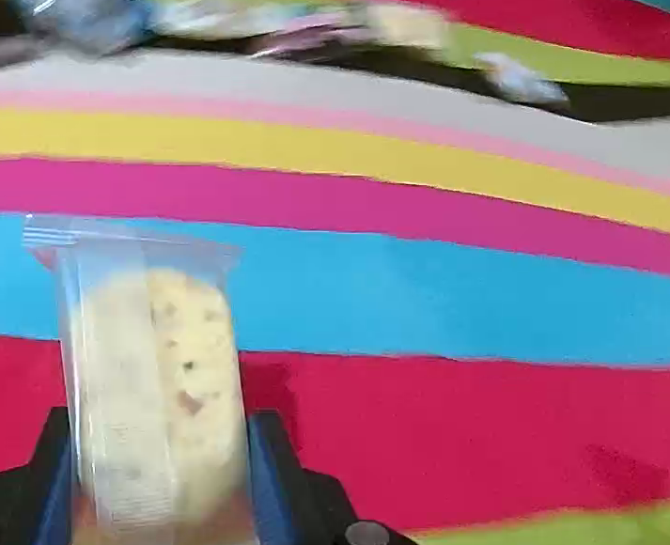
> Which has the larger distance to the camera, point column 152, row 270 or point column 378, row 497?
a. point column 152, row 270 b. point column 378, row 497
b
> in the picture how much farther away point column 456, row 142 is than point column 534, row 314
a. 0.087 m b. 0.180 m c. 0.375 m d. 0.781 m
a
> Need the farther of point column 365, row 456 and point column 198, row 96 from the camera.
a. point column 365, row 456 b. point column 198, row 96
b
> how far point column 517, row 417 from point column 378, row 497
a. 0.033 m b. 0.064 m
b
> How far do you reckon point column 534, row 314 is from point column 456, row 142?
a. 0.012 m b. 0.126 m c. 0.058 m d. 0.027 m
b
